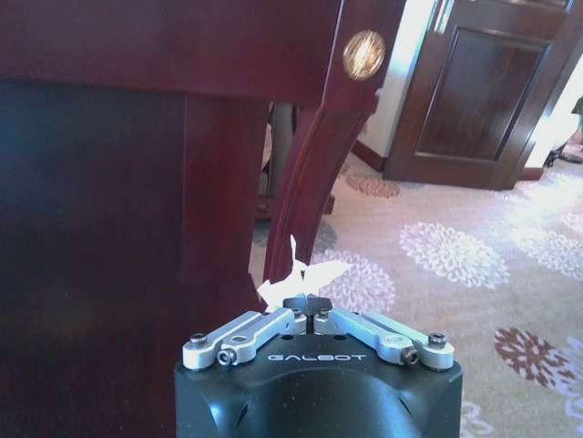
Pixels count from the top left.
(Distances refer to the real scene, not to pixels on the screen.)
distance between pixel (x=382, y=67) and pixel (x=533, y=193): 229.4 cm
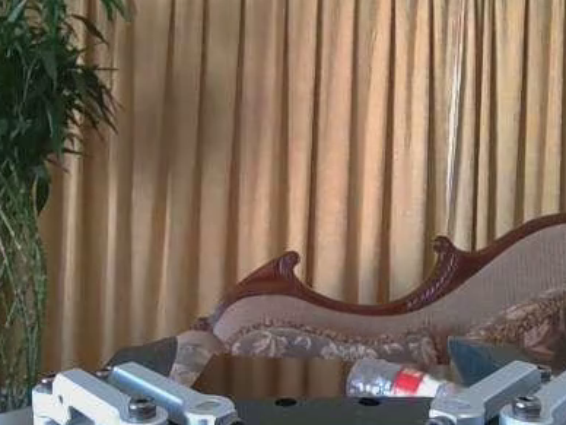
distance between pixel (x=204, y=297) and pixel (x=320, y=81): 113.9 cm
